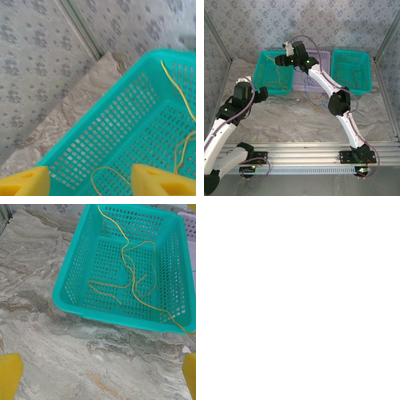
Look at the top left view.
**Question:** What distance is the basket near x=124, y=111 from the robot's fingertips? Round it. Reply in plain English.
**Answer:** Measured from the fingertips, the basket near x=124, y=111 is 0.25 meters away.

